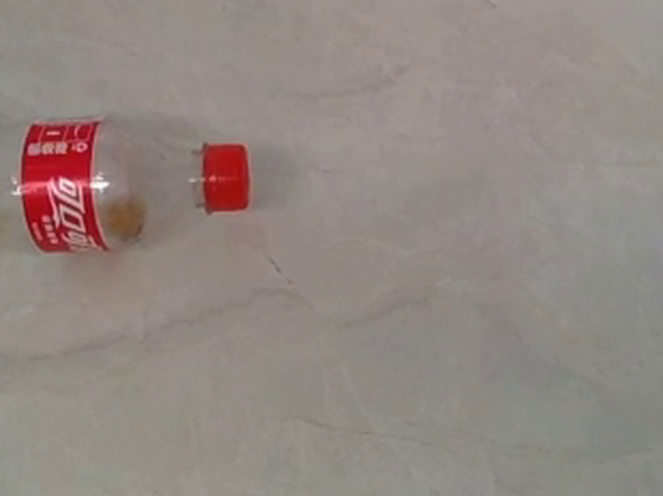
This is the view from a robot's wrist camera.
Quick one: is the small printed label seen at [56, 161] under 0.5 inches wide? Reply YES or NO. NO.
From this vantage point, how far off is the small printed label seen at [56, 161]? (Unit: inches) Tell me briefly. Along the camera's viewing axis, the small printed label seen at [56, 161] is 14.0 inches out.
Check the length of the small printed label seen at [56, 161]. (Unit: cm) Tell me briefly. The longest visible dimension of the small printed label seen at [56, 161] is 5.7 centimetres.
